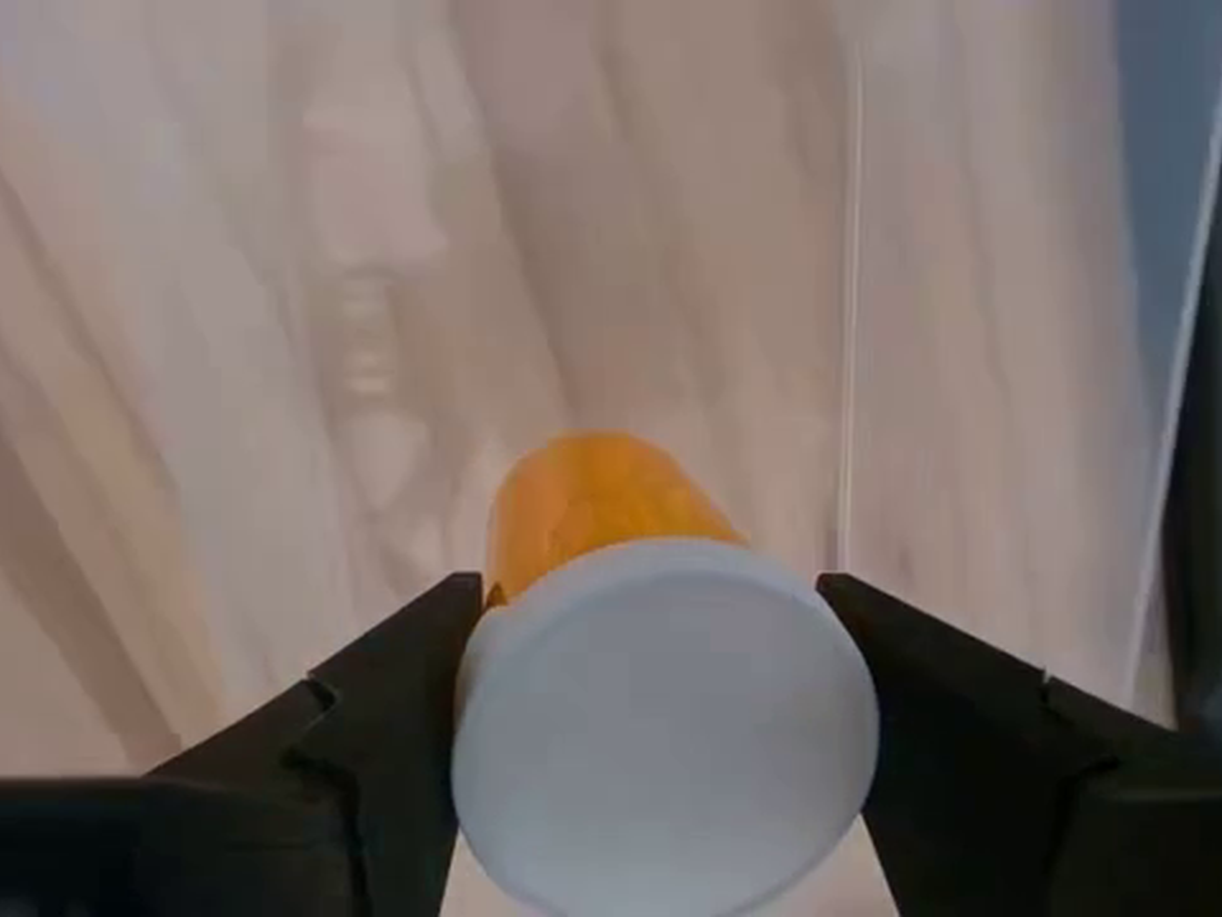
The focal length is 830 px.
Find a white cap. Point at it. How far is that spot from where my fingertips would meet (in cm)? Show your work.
Where the fingertips would meet: pixel (663, 604), depth ≈ 10.9 cm
White cap: pixel (665, 750), depth ≈ 8.1 cm
Ahead = object depth − fingertip depth = 8.1 − 10.9 = -2.8 cm
Right of the fingertips ≈ -0.2 cm
Down from the fingertips ≈ 1.0 cm
Total distance = √(ahead² + right² + down²) = √((-2.8)² + (-0.2)² + 1.0²) = 3.0 cm
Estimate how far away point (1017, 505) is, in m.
0.203
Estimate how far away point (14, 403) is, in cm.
17.5
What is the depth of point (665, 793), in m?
0.082
